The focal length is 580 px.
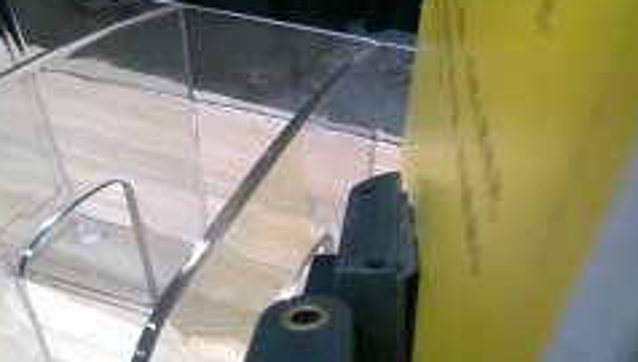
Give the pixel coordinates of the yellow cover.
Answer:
(510,127)

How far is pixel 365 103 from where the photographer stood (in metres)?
0.22

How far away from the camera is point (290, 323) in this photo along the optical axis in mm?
82

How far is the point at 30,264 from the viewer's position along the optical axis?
0.963ft

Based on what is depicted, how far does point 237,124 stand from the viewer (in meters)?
0.26

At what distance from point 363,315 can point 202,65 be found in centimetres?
17.1

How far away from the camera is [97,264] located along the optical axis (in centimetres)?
29.2

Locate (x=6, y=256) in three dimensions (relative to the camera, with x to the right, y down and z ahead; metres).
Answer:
(-0.145, 0.035, 0.298)

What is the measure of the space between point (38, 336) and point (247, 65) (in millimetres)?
142

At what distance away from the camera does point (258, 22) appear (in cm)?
21.8

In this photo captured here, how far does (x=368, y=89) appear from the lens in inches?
8.37

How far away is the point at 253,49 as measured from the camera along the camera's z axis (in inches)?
8.92

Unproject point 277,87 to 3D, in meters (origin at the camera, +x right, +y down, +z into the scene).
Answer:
(-0.015, -0.037, 0.234)
